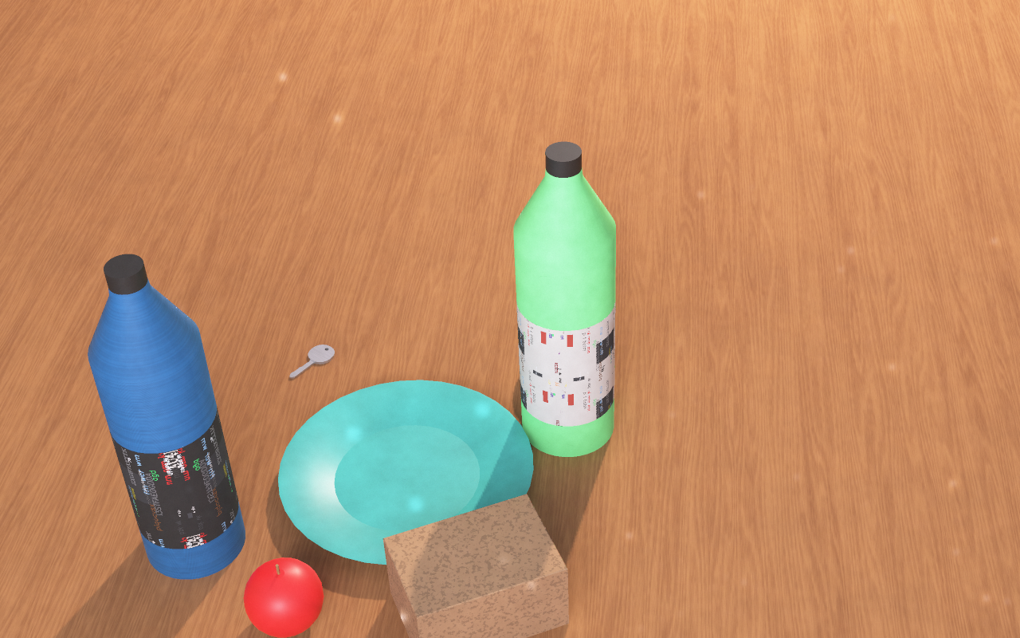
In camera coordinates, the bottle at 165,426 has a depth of 3.8 ft.
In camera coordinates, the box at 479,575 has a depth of 3.8 ft.
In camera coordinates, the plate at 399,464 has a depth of 4.5 ft.
